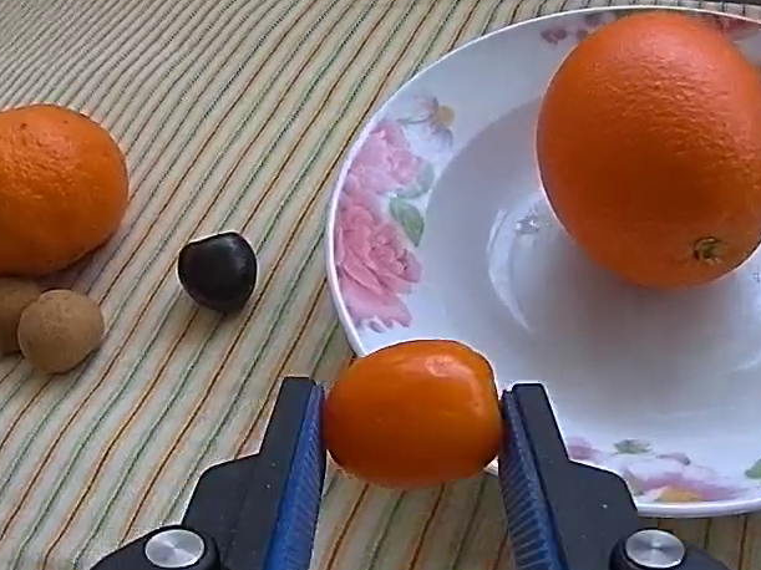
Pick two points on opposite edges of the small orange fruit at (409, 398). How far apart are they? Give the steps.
True size ~ 2.3 cm
Edge pixels: (405, 342), (417, 487)
Apparent size = sqrt((417 - 405)**2 + (487 - 342)**2) = 145 px
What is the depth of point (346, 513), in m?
0.179
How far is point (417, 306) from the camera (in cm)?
19.6
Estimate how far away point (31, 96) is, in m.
0.350
